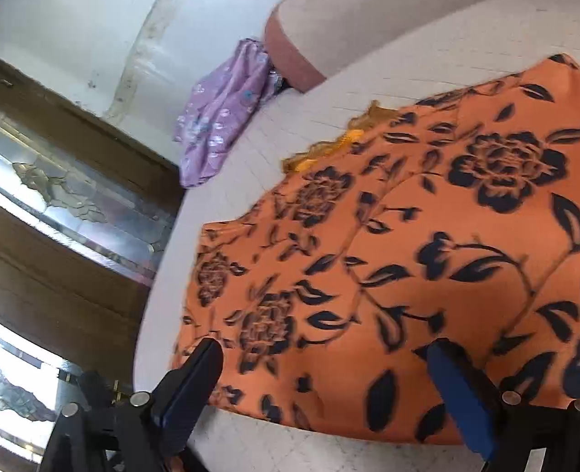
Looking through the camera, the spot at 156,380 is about 0.423 m away.
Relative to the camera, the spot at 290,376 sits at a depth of 0.162 m.
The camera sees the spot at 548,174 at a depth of 0.101 m.
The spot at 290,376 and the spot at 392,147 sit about 0.190 m from each other.
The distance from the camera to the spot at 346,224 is 0.205 m.
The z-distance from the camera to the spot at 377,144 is 0.230 m.
